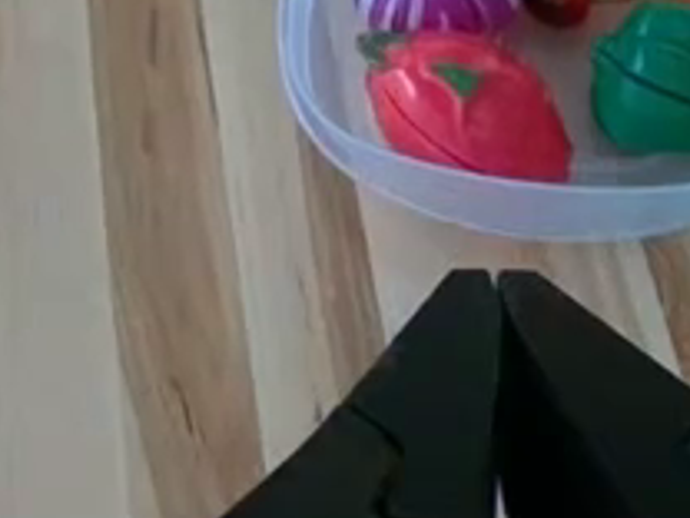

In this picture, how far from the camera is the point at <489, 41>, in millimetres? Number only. 343
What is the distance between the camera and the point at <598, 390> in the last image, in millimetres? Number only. 78
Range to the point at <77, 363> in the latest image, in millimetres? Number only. 365
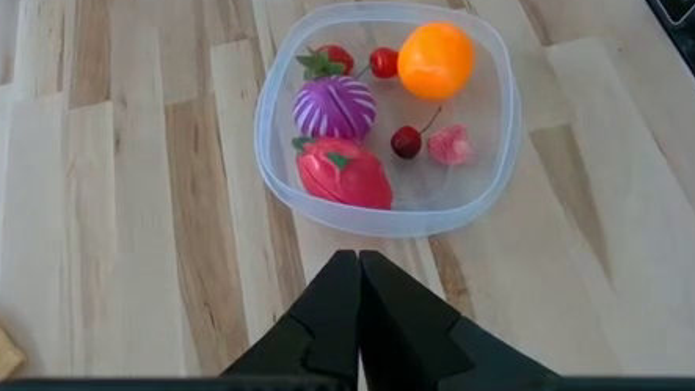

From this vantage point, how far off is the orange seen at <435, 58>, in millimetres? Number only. 358
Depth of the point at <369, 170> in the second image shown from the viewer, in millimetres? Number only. 333
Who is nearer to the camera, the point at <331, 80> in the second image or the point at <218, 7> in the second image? point at <331, 80> in the second image
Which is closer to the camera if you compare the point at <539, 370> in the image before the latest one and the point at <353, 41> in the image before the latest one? point at <539, 370> in the image before the latest one
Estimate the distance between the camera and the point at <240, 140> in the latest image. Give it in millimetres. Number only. 390
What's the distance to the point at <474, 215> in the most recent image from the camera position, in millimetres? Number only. 353
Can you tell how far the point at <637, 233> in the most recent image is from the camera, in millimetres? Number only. 345
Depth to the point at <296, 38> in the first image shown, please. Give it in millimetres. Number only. 385
